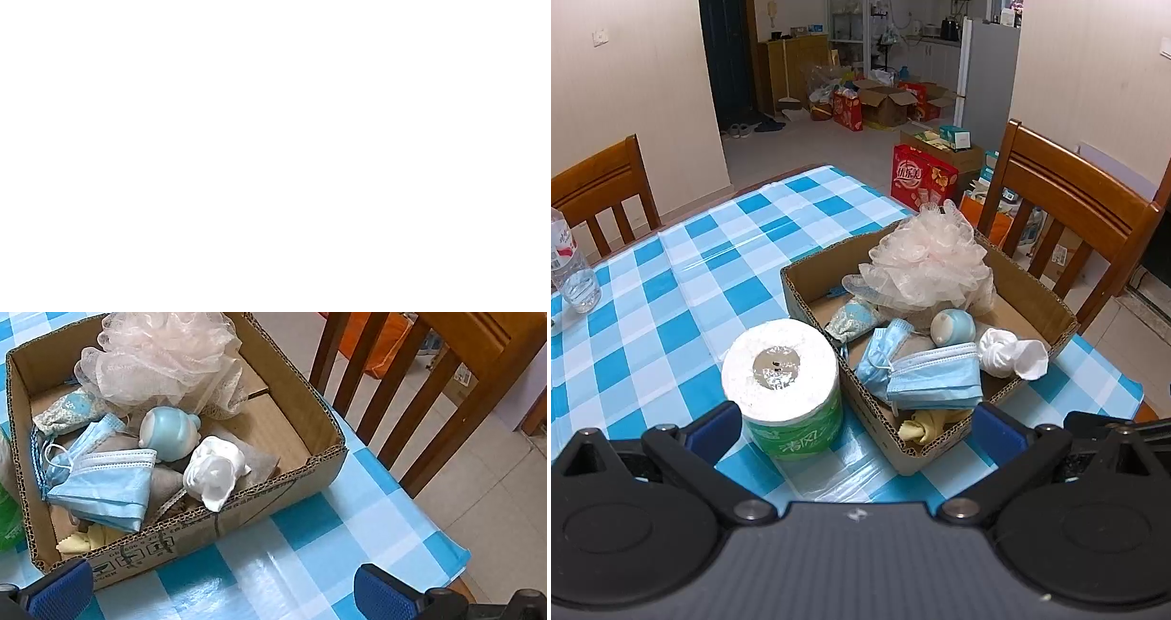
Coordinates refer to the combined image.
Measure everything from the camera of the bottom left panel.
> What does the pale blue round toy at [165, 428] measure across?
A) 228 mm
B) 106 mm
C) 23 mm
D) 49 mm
D) 49 mm
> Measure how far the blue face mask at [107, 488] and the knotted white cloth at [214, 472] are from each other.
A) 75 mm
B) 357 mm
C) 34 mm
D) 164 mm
A) 75 mm
